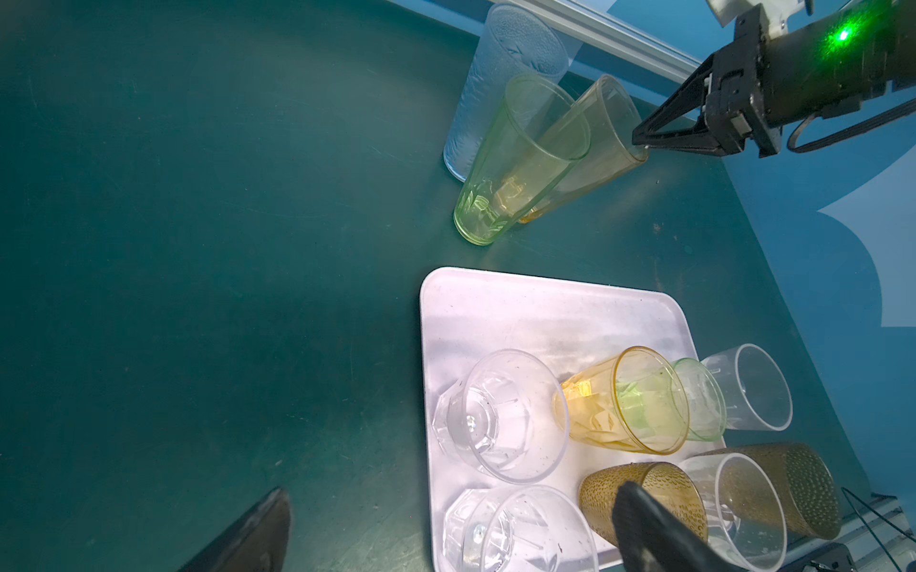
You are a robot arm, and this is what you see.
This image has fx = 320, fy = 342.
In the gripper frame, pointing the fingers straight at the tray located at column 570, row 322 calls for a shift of 14.3 centimeters right and 8.8 centimeters down.
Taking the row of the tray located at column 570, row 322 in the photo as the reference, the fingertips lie below it.
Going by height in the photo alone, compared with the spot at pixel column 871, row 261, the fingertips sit lower.
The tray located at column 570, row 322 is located 31.4 centimeters from the end effector's fingertips.
